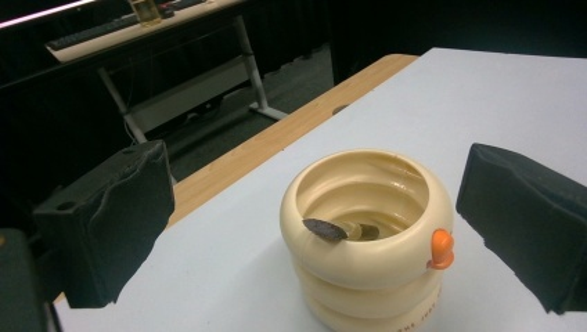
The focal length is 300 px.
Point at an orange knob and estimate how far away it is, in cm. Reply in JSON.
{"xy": [442, 248], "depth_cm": 14.9}
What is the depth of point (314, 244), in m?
0.159
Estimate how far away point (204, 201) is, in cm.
38.3
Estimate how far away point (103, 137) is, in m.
1.415
